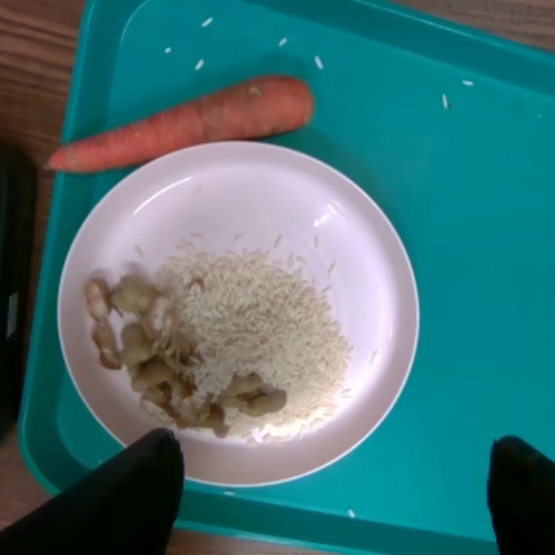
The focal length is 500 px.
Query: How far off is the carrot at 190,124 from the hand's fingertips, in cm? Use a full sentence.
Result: From the fingertips, the distance to the carrot at 190,124 comes to 19cm.
